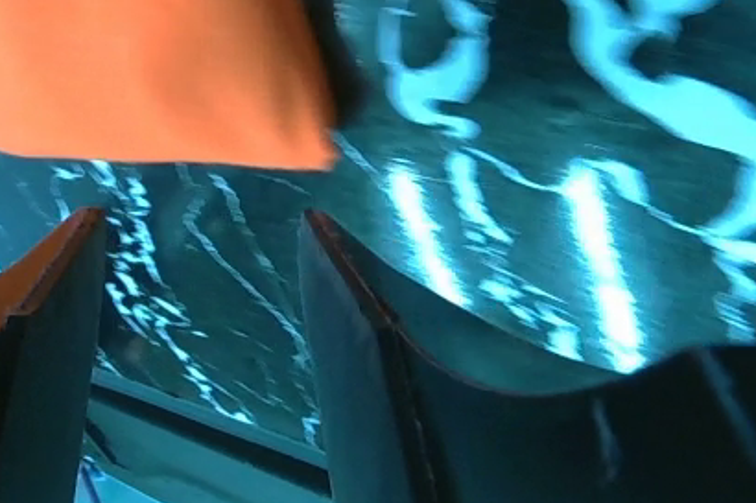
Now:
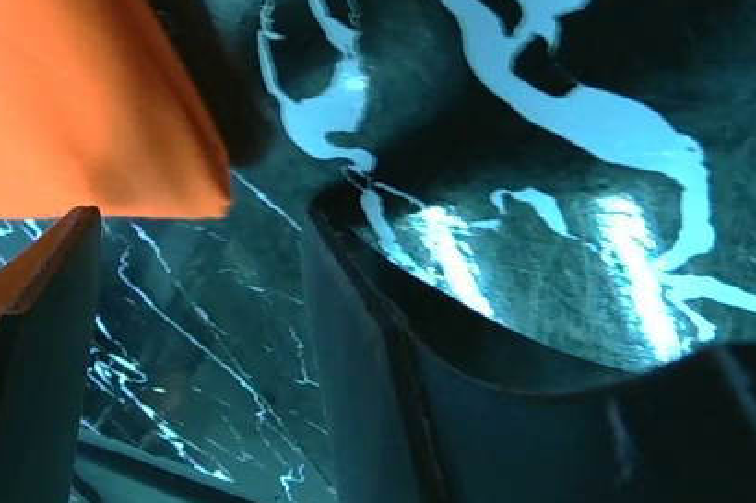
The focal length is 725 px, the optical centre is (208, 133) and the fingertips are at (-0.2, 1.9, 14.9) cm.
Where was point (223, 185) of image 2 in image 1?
[330, 140]
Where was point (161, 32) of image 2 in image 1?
[296, 1]
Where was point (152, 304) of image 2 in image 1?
[212, 251]
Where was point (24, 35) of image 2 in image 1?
out of view
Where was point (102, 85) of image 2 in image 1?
[231, 46]
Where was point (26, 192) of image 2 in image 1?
[134, 136]
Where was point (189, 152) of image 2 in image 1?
[306, 109]
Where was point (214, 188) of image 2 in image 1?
[323, 143]
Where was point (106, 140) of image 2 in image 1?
[229, 94]
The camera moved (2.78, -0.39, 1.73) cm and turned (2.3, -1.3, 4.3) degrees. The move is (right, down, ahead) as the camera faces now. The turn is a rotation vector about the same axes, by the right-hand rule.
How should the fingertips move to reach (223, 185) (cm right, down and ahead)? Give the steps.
Same point in image 1: (330, 140)
Lens distortion: small
Without the rotation = (330, 140) rotated by (-2.3, 1.3, -4.3) degrees = (348, 159)
Parallax in x = 348 - 223 = 125 px
Pixels from centre = 348 - 208 = 140 px
Depth = (focal length * move right - pixels from centre * move ahead) / parallax = (725 * 2.78 - 140 * 1.73) / 125 = (2015.5 - 242.2) / 125 = 1773.3 / 125 = 14.2 cm
Right of the camera = (x - centre x) * depth / focal length = (223 - 208) * 14.2 / 725 = 0.3 cm
Down from the camera = (y - centre y) * depth / focal length = (185 - 133) * 14.2 / 725 = 1.0 cm
From the fingertips = (right, down, depth) - fingertips = (0.3, 1.0, 14.2) - (-0.2, 1.9, 14.9) = (0.5, -0.9, -0.7) cm
Would closing now pinch that exact spot? maybe
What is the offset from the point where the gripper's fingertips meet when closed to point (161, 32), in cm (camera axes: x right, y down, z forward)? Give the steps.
Same point in image 1: (296, 1)
Lens distortion: small
Without the rotation = (296, 1) rotated by (-2.3, 1.3, -4.3) degrees = (303, 24)
Parallax in x = 303 - 161 = 142 px
Pixels from centre = 303 - 208 = 95 px
Depth = (focal length * move right - pixels from centre * move ahead) / parallax = (725 * 2.78 - 95 * 1.73) / 142 = (2015.5 - 164.35) / 142 = 1851.15 / 142 = 13.0 cm
Right of the camera = (x - centre x) * depth / focal length = (161 - 208) * 13.0 / 725 = -0.8 cm
Down from the camera = (y - centre y) * depth / focal length = (32 - 133) * 13.0 / 725 = -1.8 cm
From the fingertips = (right, down, depth) - fingertips = (-0.8, -1.8, 13.0) - (-0.2, 1.9, 14.9) = (-0.6, -3.7, -1.9) cm
Would closing now pinch that exact spot? no
